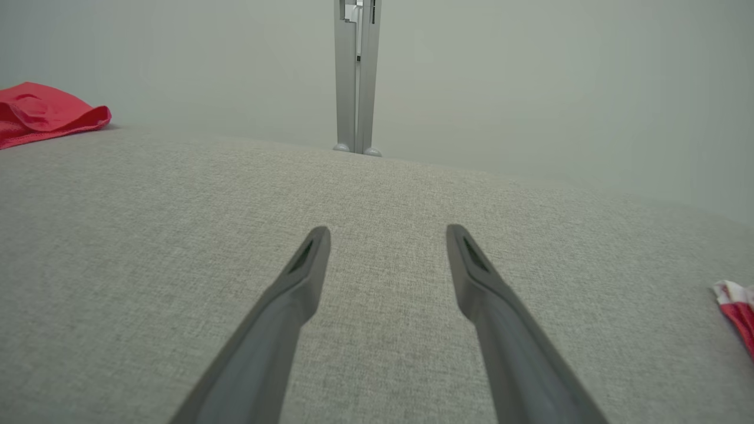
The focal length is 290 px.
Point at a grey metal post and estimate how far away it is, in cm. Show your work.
Location: (356, 76)
Edge pixels: (335, 78), (375, 78)
Apparent size = 375 − 335 = 40 px
Real size ≈ 7.8 cm
Depth = focal length × real size / apparent size = 290 × 7.8 / 40 = 56.5 cm
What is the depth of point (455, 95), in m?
0.53
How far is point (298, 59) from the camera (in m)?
0.55
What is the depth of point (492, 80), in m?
0.51
